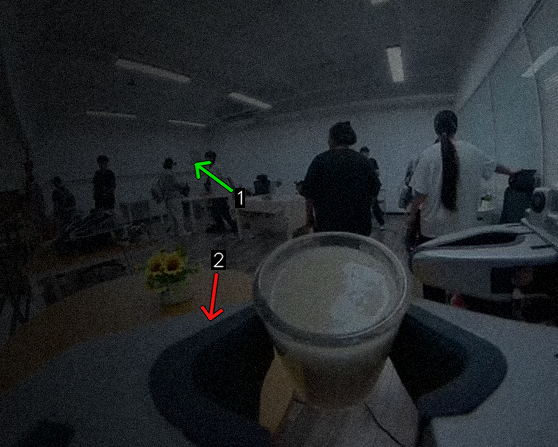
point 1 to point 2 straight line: 23.9 ft
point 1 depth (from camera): 21.6 ft
